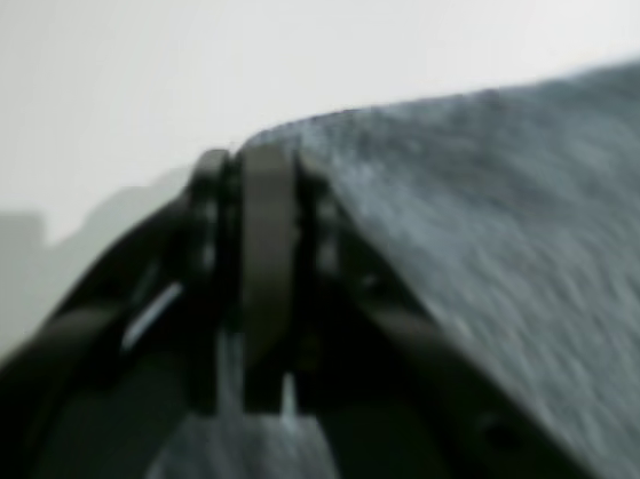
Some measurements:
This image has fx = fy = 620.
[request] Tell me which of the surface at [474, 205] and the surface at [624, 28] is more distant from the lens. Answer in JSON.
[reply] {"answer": "surface at [624, 28]"}
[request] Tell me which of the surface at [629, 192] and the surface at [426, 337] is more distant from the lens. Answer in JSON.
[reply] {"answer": "surface at [629, 192]"}
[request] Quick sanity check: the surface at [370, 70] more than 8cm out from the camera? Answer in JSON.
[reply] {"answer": true}
